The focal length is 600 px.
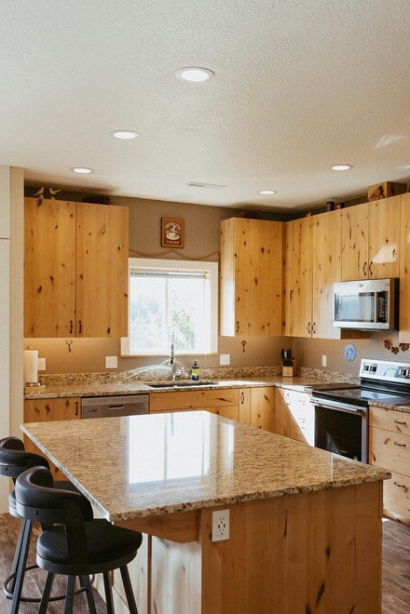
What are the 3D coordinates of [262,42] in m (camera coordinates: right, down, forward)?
(0.24, -1.08, 2.49)

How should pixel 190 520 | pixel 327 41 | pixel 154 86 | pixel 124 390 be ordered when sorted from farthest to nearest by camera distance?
pixel 124 390
pixel 154 86
pixel 327 41
pixel 190 520

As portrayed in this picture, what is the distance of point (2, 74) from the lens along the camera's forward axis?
115 inches

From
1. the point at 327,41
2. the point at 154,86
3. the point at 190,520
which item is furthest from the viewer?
the point at 154,86

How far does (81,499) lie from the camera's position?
6.74 ft

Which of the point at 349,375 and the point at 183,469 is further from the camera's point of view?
the point at 349,375

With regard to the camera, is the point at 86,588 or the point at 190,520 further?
the point at 86,588

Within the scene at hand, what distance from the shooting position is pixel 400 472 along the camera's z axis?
418 cm

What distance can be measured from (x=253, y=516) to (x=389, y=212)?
3.31 meters

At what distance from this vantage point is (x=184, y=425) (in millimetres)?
3407

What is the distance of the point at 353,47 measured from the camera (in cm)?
251

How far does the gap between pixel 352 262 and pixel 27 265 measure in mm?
2737

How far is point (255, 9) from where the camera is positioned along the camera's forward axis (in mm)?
2231

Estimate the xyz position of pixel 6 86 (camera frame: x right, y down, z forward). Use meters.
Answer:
(-0.97, -1.08, 3.05)

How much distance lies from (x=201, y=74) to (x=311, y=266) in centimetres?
318

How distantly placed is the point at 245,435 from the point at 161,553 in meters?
0.82

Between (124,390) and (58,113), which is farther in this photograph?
(124,390)

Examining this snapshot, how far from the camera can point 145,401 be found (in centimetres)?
514

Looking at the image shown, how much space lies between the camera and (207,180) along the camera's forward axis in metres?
5.05

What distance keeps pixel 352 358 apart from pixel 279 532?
3.64 metres

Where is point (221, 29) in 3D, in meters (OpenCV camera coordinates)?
(0.07, -1.08, 2.39)

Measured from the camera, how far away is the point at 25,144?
4102 mm

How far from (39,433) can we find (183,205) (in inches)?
136
